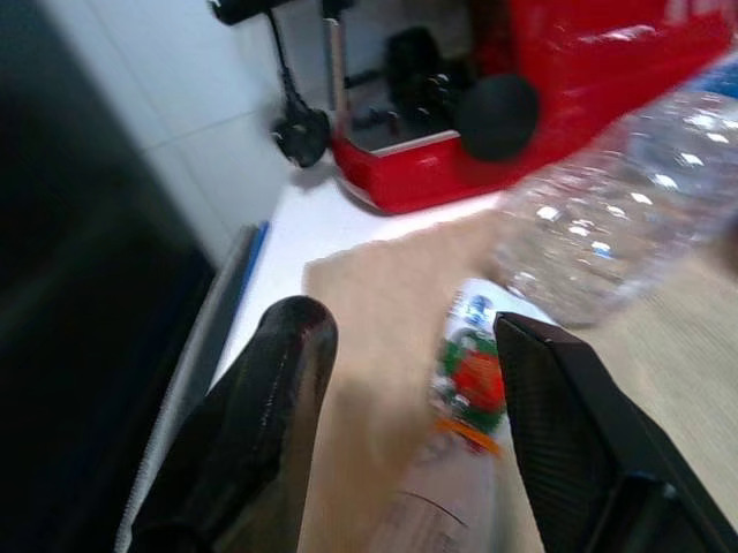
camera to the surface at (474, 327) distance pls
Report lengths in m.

0.177 m

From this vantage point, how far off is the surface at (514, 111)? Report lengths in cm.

26.4 cm

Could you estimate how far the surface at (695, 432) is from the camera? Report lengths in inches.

6.1 in

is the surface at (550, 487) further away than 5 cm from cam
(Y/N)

Y

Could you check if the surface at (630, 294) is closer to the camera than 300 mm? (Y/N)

Y

